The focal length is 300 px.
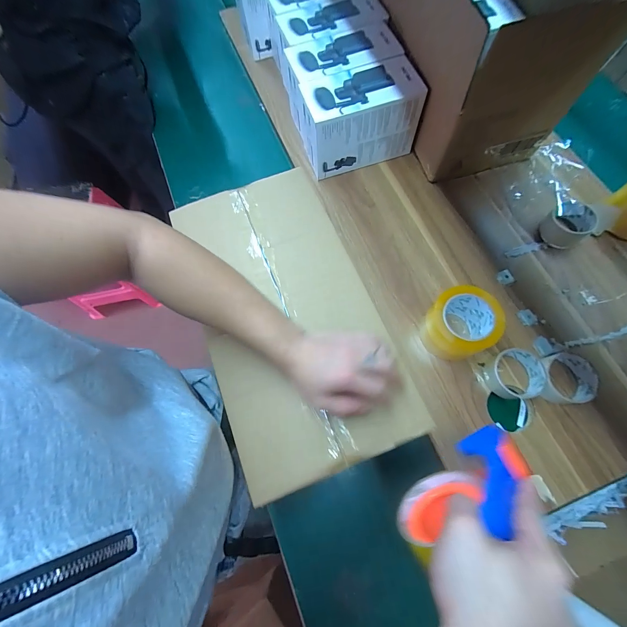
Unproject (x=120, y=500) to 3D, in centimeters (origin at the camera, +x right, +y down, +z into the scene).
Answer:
(-12.0, 11.6, 18.9)

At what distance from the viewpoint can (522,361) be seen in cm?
52.7

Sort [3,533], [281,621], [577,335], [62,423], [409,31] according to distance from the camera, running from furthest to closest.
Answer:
1. [409,31]
2. [281,621]
3. [577,335]
4. [62,423]
5. [3,533]

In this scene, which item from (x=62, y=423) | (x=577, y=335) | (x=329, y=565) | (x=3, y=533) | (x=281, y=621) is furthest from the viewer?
(x=281, y=621)

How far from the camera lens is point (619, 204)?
0.599m

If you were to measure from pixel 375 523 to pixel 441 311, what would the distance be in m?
0.362

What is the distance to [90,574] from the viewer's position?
6.21 inches

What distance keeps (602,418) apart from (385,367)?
45.8cm

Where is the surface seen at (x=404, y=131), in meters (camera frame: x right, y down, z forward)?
(0.195, -0.389, 0.648)

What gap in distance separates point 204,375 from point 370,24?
815mm

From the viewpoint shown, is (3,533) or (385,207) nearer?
(3,533)

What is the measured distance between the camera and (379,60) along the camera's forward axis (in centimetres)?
61.2

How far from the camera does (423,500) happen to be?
0.985 ft

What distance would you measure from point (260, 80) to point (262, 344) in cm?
101.9

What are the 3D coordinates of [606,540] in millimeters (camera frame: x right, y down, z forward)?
(782, 605, 808)

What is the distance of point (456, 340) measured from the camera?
509 millimetres

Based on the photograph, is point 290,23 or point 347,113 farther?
point 290,23

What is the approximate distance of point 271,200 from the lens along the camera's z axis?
1.723 feet

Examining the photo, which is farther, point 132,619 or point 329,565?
point 329,565

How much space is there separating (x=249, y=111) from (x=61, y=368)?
1.189 m

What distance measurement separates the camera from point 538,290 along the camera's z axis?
60.2 centimetres

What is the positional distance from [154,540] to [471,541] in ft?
0.696

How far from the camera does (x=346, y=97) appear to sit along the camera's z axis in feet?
1.941
